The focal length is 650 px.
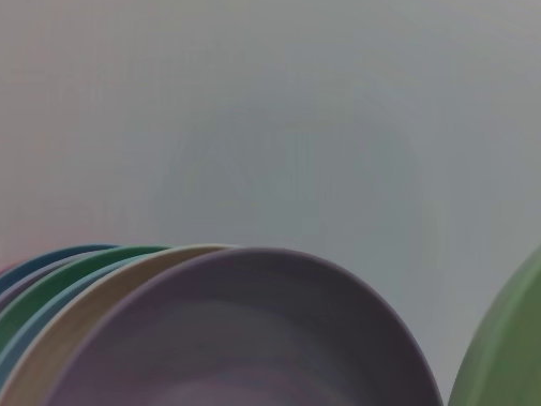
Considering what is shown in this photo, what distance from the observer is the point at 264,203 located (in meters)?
0.45

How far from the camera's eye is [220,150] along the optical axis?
0.44 meters

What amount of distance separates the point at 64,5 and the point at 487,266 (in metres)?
0.36

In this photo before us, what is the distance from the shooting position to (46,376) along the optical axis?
9.50 inches

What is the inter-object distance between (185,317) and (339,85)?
10.66 inches

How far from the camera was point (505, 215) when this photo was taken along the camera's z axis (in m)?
0.51

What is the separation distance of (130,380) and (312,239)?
0.24 meters

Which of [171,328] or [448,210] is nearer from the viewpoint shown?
[171,328]

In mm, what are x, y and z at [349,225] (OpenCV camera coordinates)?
(57, 16, 471)

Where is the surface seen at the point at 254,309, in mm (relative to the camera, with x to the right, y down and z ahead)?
(-7, 43, 269)

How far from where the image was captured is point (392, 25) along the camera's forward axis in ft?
1.61

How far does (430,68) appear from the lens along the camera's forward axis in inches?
19.66

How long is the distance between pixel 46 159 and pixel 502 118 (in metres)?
0.34

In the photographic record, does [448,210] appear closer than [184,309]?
No

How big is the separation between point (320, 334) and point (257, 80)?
0.23 meters

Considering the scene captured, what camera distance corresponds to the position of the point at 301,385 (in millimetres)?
282

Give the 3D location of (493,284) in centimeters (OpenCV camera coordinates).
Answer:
(17.1, 6.3, 50.5)

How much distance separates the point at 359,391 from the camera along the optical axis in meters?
0.29

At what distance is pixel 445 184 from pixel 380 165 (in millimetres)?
57

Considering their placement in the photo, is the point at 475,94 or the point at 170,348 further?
the point at 475,94

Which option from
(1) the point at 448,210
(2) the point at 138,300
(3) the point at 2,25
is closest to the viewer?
(2) the point at 138,300

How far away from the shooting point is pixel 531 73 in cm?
53.1

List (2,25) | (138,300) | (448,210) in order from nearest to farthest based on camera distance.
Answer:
(138,300), (2,25), (448,210)
